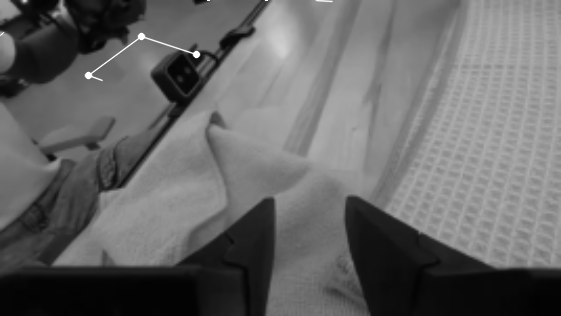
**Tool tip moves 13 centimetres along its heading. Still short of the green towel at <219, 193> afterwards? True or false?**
false

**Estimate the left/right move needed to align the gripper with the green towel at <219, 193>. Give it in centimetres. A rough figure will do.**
left: 5 centimetres

